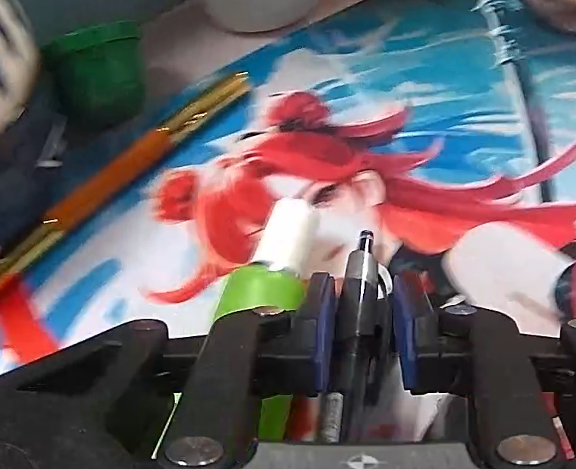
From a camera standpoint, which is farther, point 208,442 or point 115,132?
point 115,132

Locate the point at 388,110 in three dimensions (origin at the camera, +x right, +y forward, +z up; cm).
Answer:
(4.0, 22.1, 5.0)

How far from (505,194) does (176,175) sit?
12.3cm

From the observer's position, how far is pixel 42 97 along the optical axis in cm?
18.7

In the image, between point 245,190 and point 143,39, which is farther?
point 143,39

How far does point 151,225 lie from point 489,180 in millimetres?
123

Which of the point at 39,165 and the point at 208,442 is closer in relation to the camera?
the point at 208,442

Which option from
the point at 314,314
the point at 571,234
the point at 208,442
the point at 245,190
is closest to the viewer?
the point at 208,442

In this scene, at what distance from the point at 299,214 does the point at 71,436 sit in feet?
0.395

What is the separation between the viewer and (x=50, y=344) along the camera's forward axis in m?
0.180

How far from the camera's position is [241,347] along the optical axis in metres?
0.086

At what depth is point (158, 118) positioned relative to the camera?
0.240 metres

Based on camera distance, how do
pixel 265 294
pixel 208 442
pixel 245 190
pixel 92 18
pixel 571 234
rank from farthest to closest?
pixel 92 18, pixel 245 190, pixel 571 234, pixel 265 294, pixel 208 442

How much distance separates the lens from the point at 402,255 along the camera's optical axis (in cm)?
18.1

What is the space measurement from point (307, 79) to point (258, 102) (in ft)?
0.081

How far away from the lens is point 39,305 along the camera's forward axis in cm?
18.9

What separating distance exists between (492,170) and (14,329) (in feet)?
0.596

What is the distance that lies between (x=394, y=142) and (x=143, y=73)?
112mm

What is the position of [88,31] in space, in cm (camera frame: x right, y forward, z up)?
(-8.3, 20.9, 7.9)

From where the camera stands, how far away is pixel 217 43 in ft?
0.886

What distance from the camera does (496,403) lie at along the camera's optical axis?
6.7 cm

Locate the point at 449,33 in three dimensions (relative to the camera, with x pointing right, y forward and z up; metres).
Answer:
(0.076, 0.248, 0.095)

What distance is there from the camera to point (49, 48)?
0.683ft
